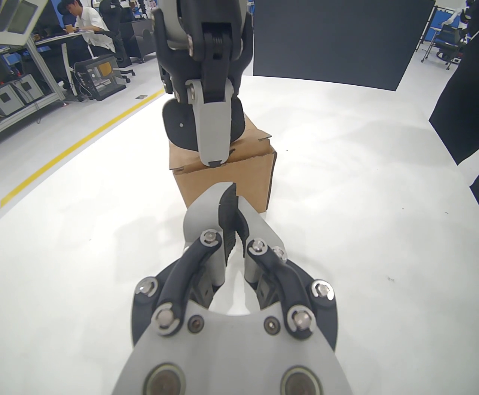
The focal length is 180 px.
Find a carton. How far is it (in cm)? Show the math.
Pixel: (240, 176)
Edge pixels: (180, 191), (276, 155)
Apparent size = √((276 − 180)² + (191 − 155)²) = 103 px
True size ≈ 8.9 cm
Depth = focal length × true size ÷ apparent size = 180 × 8.9 ÷ 103 = 15.6 cm
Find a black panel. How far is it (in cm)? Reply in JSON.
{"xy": [336, 41], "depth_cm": 75.7}
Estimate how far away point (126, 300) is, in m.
0.154
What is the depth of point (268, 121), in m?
0.342
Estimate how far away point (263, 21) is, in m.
0.807
